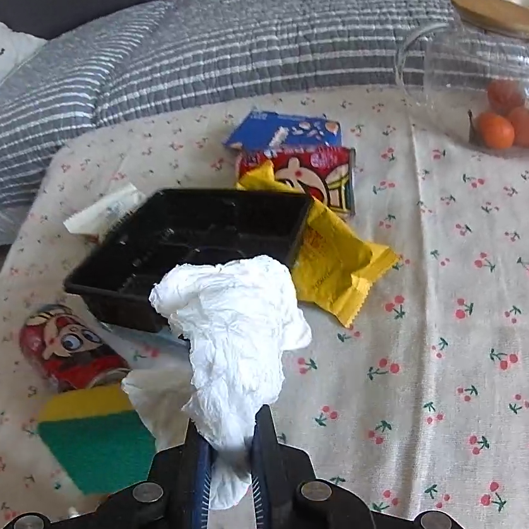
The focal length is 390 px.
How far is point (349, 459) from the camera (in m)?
0.19
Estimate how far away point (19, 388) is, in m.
0.28
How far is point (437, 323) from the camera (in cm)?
21.1
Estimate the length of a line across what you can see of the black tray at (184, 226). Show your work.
Physical size ~ 13.7 cm
Edge pixels: (82, 298), (295, 193)
Size in pixels = sqrt((295 - 82)**2 + (298 - 193)**2) = 237 px
